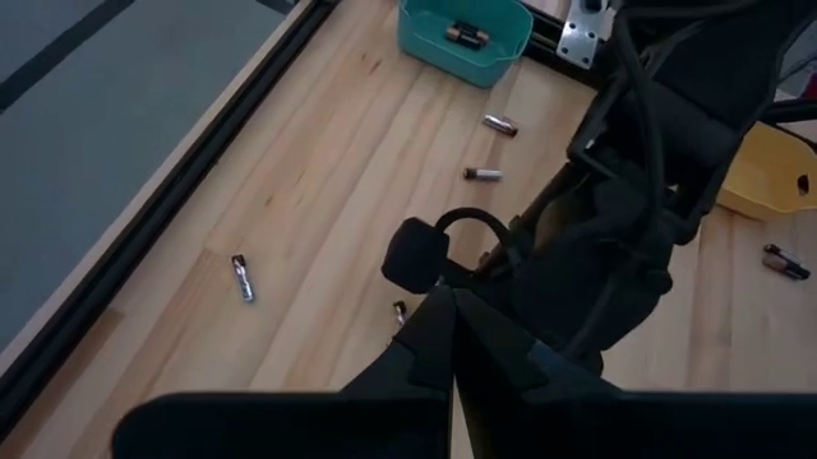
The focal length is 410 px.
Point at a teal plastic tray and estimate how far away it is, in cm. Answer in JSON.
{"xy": [421, 36], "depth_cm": 47.8}
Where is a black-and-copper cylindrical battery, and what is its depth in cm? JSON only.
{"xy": [455, 33], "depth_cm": 52.3}
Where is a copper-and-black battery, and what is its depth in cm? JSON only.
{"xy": [779, 259], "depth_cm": 50.2}
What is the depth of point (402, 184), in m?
0.44
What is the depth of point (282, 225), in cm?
39.2
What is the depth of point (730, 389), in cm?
42.5
